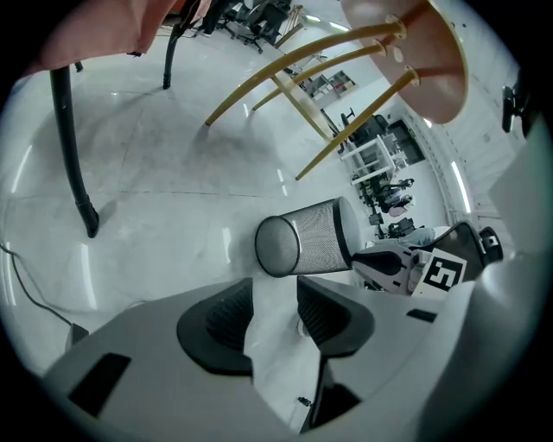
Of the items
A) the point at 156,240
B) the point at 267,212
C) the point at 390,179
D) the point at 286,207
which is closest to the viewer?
the point at 156,240

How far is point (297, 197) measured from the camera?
2.121 ft

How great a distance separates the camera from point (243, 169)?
1.484ft

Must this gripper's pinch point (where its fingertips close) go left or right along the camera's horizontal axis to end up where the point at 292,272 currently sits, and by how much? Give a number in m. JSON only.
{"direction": "right", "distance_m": 0.039}

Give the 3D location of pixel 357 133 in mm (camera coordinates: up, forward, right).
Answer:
(1477, 1807, 1422)

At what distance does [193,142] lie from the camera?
13.29 inches

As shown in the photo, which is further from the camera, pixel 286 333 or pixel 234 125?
pixel 234 125

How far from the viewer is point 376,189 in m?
2.133

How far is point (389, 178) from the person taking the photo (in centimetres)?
198.3

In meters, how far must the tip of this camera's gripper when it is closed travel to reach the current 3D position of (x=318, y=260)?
0.195

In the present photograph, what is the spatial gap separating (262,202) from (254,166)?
0.511ft

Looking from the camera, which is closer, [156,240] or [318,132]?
[156,240]

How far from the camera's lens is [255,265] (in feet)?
1.256

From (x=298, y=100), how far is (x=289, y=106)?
3.781 feet

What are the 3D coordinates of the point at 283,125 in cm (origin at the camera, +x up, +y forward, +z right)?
(66.1, 81.3, 6.0)

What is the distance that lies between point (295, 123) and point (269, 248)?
1.158m

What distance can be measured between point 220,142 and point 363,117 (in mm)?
544

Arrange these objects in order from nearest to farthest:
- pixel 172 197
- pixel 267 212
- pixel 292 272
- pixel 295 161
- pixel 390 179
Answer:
pixel 172 197, pixel 292 272, pixel 267 212, pixel 295 161, pixel 390 179

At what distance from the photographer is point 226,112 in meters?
0.468

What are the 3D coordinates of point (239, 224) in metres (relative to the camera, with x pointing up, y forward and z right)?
(-0.020, 0.385, -0.108)

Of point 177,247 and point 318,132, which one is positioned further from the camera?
point 318,132

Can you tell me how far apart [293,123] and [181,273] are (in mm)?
1242

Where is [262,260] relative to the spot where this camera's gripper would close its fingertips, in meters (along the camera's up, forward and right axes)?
(-0.077, 0.279, -0.048)

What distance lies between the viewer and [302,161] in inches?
32.32

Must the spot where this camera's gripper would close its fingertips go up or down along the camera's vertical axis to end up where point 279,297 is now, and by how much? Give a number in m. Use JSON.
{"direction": "down", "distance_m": 0.221}

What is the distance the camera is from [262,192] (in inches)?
19.18

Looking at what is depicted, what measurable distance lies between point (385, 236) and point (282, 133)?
502.7cm
